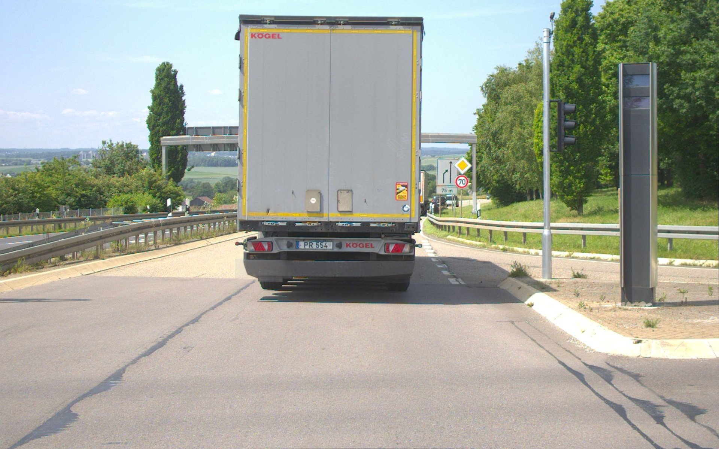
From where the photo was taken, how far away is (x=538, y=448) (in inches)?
310

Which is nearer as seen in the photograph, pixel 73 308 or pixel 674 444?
pixel 674 444

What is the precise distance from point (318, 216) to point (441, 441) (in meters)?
9.53

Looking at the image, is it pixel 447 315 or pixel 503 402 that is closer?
pixel 503 402

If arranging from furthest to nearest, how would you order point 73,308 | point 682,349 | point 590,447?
point 73,308, point 682,349, point 590,447

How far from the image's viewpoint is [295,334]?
551 inches

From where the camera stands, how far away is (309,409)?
914 cm

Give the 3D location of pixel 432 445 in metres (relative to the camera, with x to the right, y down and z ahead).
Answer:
(0.46, 1.38, 7.87)

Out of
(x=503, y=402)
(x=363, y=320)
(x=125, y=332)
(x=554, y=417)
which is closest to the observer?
(x=554, y=417)

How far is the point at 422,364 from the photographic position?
37.8 feet

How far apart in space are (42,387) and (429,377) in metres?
3.16

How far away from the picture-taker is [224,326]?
47.9ft

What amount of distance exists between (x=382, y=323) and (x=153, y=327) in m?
2.73

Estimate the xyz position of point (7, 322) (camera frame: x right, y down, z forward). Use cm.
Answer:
(-409, 119, 1498)

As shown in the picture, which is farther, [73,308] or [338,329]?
[73,308]

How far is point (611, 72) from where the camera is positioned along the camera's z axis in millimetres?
54136

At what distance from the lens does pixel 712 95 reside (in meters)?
46.3

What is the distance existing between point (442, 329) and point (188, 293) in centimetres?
595

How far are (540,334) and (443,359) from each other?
102 inches

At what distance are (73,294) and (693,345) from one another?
9997 millimetres

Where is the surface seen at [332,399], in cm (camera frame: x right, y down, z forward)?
(-18, 134, 958)

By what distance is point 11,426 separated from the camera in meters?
8.38

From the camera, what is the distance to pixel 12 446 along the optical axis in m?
7.77
